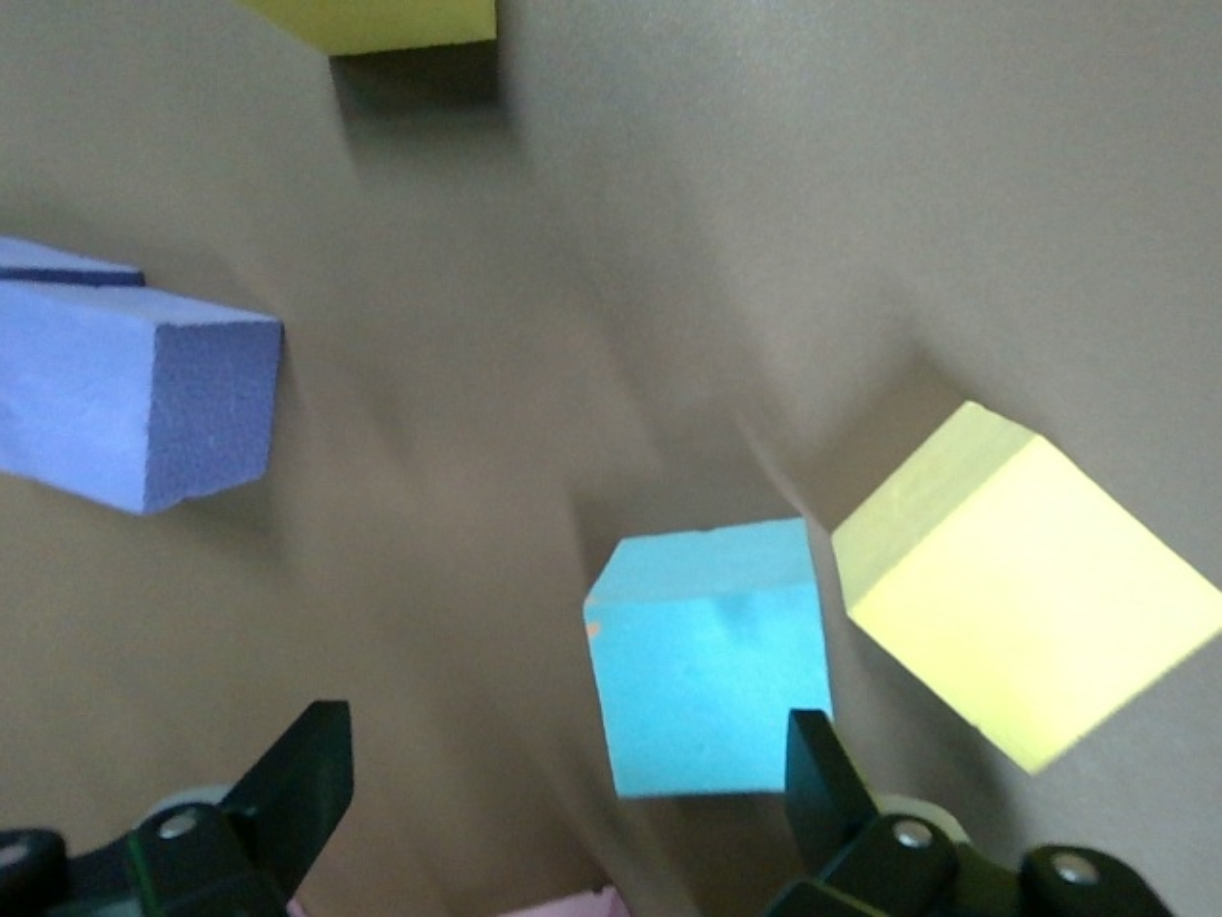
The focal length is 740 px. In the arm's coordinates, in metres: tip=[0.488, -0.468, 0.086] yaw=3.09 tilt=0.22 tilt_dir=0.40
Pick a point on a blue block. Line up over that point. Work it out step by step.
Blue block: pixel (709, 654)
Going straight down, the gripper lands at: (607, 669)
Gap right in the picture ≈ 0.028 m
Gap up in the picture ≈ 0.007 m
Picture right, in the arm's axes = (cos(yaw), sin(yaw)) = (cos(3.09), sin(3.09)) = (-0.999, 0.052)
Picture up, in the arm's axes = (-sin(yaw), cos(yaw)) = (-0.052, -0.999)
Move = gap right · picture right + gap up · picture up = 0.028 · (-0.999, 0.052) + 0.007 · (-0.052, -0.999) = (-0.028, -0.006) m
New position = tip + move = (0.488, -0.468) + (-0.028, -0.006) = (0.460, -0.474) m
Length of the move = √((-0.028)² + (-0.006)²) = 0.029 m
Lined up already (within 0.02 m)? 0.029 ≥ 0.02, so no
